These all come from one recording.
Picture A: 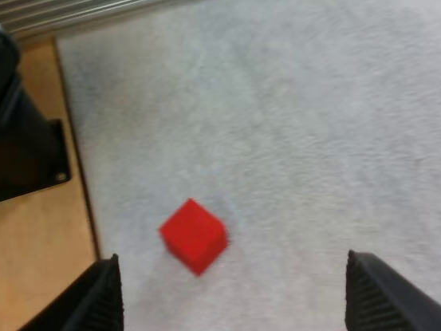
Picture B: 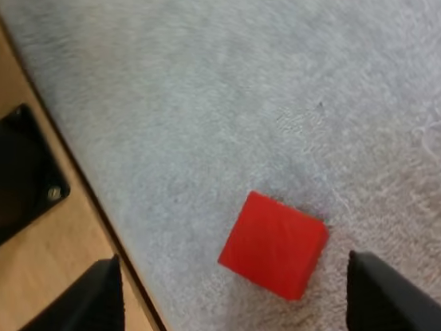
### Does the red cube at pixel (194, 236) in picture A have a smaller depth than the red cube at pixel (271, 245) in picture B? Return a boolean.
False

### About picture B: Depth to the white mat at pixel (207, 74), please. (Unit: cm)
30.0

